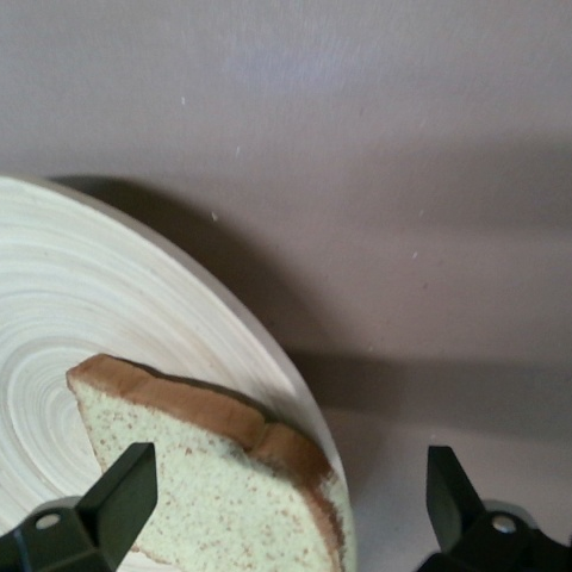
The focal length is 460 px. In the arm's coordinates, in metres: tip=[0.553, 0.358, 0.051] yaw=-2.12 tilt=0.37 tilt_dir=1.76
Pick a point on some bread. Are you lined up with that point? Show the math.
Bread: pixel (253, 497)
Spot straight below the gripper: (300, 446)
Offset right in the image: about -0.019 m
Offset up in the image: about -0.025 m
Image right, in the arm's axes = (cos(yaw), sin(yaw)) = (cos(-2.12), sin(-2.12)) = (-0.522, -0.853)
Image up, in the arm's axes = (-sin(yaw), cos(yaw)) = (0.853, -0.522)
Move = offset right * image right + offset up * image up = -0.019 * (-0.522, -0.853) + (-0.025) * (0.853, -0.522) = (-0.011, 0.029) m
New position = tip + move = (0.553, 0.358) + (-0.011, 0.029) = (0.542, 0.387) m
Distance to move = sqrt((-0.011)^2 + 0.029^2) = 0.031 m
Lined up (within 0.02 m)? 0.031 >= 0.02, so no
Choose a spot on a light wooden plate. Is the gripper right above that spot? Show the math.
Light wooden plate: pixel (54, 279)
Spot straight below the gripper: (300, 446)
Offset right in the image: about -0.122 m
Offset up in the image: about 0.046 m
Image right, in the arm's axes = (cos(yaw), sin(yaw)) = (cos(-2.12), sin(-2.12)) = (-0.522, -0.853)
Image up, in the arm's axes = (-sin(yaw), cos(yaw)) = (0.853, -0.522)
Move = offset right * image right + offset up * image up = -0.122 * (-0.522, -0.853) + 0.046 * (0.853, -0.522) = (0.103, 0.080) m
New position = tip + move = (0.553, 0.358) + (0.103, 0.080) = (0.656, 0.438) m
Distance to move = sqrt(0.103^2 + 0.080^2) = 0.130 m
Lined up (within 0.02 m)? 0.130 >= 0.02, so no
